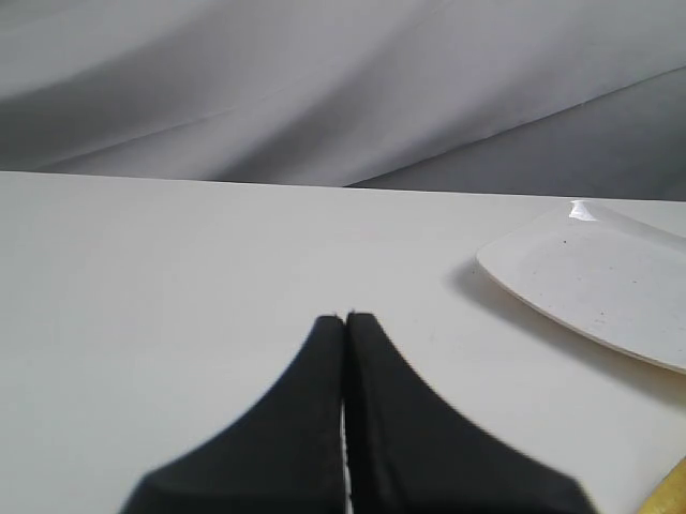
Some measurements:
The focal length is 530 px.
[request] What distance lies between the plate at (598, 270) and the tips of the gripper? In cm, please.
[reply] About 43.8 centimetres.
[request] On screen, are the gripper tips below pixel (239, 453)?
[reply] No.
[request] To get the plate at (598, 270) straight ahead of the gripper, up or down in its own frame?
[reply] Down.
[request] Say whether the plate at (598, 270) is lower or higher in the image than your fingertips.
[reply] Higher.
